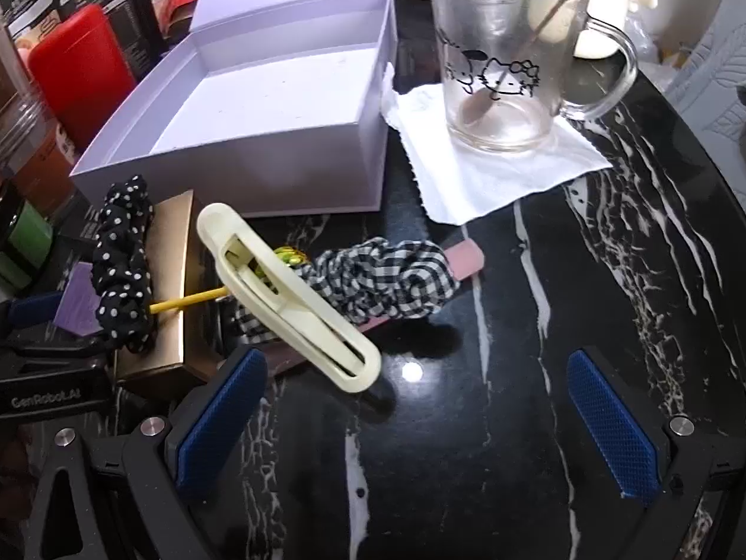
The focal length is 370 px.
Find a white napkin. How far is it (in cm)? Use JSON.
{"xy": [462, 184], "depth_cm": 20.6}
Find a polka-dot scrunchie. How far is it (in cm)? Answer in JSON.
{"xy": [120, 264], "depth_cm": 11.9}
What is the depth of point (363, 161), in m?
0.17
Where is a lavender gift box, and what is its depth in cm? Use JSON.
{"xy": [258, 114], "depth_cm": 26.5}
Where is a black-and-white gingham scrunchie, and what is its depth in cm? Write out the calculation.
Pixel: (403, 280)
Opposite edges: (311, 287), (451, 271)
Size in pixels = √((451 - 311)² + (287 - 271)²) = 141 px
True size ≈ 5.3 cm
Depth = focal length × true size / size in pixels = 370 × 5.3 / 141 = 13.9 cm
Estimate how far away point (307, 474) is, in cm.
12.3
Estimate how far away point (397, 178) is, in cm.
21.4
